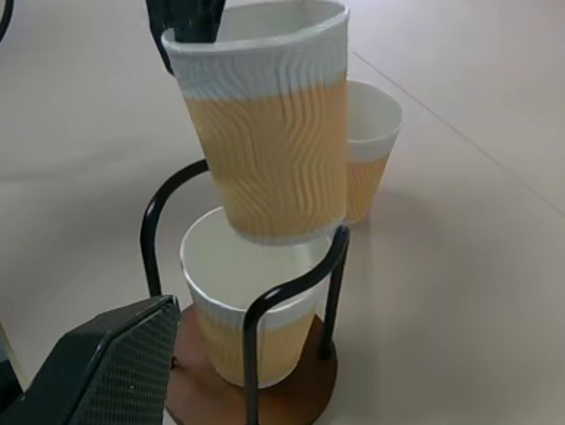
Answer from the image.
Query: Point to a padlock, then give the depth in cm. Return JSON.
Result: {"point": null, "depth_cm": null}
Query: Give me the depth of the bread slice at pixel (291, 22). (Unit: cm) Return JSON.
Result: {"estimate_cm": null}
Query: Give a pixel on the holder, and its distance along the optical axis in cm. Return JSON.
Result: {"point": [249, 399], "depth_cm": 26.5}
